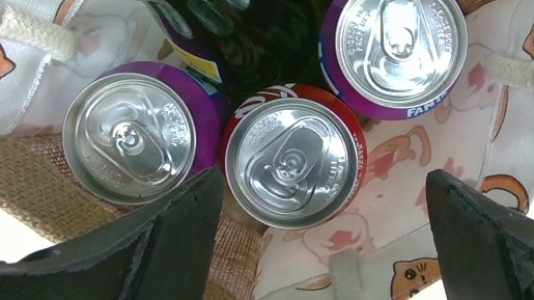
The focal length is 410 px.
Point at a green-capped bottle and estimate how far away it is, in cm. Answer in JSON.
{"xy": [232, 10], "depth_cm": 14.7}
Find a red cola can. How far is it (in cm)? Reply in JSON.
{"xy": [292, 148], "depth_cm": 16.2}
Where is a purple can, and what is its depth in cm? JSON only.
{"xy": [394, 31], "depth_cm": 16.1}
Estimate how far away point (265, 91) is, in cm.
17.1
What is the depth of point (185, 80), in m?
0.17
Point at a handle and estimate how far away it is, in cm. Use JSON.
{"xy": [7, 23], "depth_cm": 12.6}
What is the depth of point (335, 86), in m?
0.17
